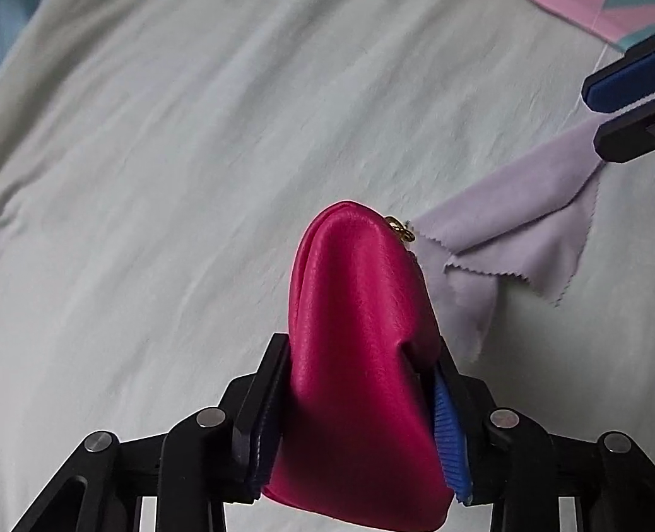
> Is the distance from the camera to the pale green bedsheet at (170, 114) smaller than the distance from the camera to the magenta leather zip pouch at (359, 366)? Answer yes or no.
No
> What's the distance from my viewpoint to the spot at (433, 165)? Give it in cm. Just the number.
20
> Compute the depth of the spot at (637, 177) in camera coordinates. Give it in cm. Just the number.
18
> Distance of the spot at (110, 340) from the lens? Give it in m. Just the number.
0.22
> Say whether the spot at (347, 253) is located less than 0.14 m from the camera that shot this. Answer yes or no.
Yes
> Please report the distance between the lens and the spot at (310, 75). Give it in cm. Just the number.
23
